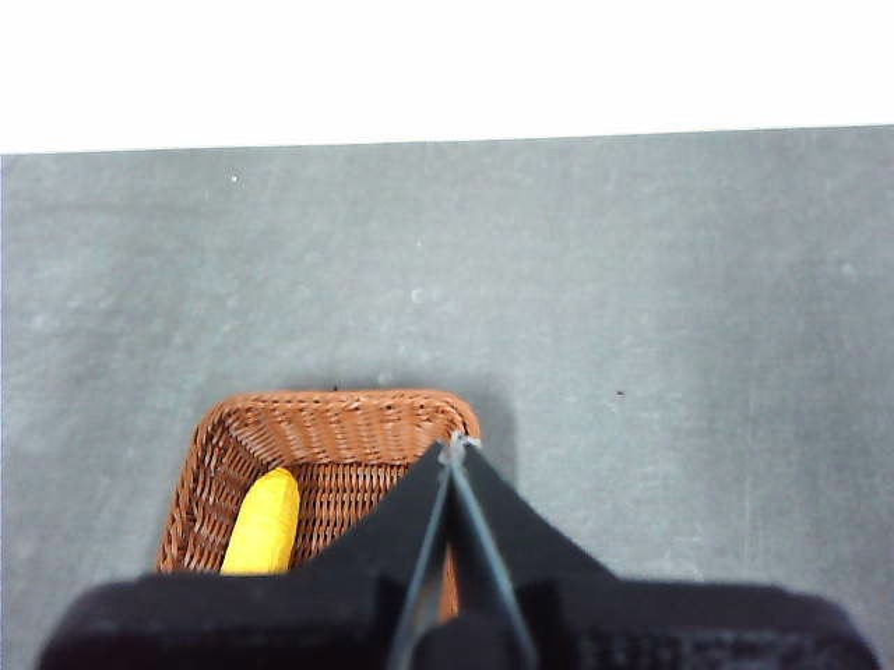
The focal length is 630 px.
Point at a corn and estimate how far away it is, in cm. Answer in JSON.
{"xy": [266, 525], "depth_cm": 40.0}
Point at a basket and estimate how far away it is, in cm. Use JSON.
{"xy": [334, 420], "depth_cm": 43.5}
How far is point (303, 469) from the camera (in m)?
0.463
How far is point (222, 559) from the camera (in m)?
0.412
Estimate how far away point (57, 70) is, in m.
0.597
